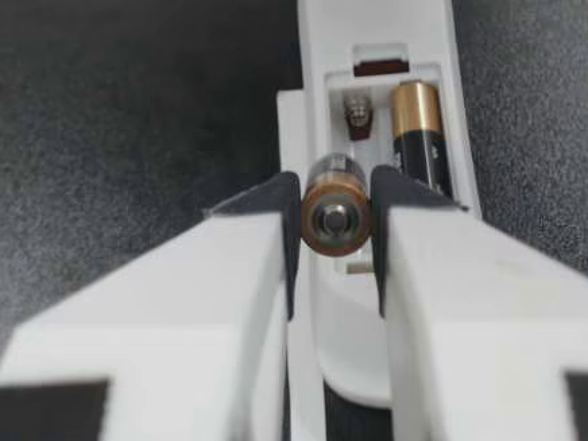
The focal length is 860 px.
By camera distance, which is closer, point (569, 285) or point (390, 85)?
point (569, 285)

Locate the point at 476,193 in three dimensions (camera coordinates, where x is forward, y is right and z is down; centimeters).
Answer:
(22.4, 4.8, -0.7)

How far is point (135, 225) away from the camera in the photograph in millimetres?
254

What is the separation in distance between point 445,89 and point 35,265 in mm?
127

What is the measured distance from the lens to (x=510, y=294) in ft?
0.241

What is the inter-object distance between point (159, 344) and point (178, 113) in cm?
20.9

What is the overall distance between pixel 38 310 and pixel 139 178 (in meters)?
0.049

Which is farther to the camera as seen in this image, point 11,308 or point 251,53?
point 251,53

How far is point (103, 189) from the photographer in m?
0.261

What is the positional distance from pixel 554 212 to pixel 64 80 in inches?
6.30

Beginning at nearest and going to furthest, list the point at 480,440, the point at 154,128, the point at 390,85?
the point at 480,440, the point at 390,85, the point at 154,128

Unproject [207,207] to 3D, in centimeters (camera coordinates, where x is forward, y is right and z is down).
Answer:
(25.4, -2.6, -0.4)

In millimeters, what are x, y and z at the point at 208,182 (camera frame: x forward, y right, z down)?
(258, -26, -11)

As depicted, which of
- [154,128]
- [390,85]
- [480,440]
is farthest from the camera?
[154,128]

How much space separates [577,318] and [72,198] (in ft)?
0.698

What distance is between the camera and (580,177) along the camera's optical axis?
0.244m

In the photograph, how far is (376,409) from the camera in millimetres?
219

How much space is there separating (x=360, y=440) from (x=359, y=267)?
0.044 meters

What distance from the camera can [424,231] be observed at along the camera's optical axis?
9.3 cm

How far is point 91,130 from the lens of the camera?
0.271 metres

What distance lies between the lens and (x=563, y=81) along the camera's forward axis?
10.23 inches

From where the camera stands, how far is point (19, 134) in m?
0.273

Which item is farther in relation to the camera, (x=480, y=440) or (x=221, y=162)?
(x=221, y=162)
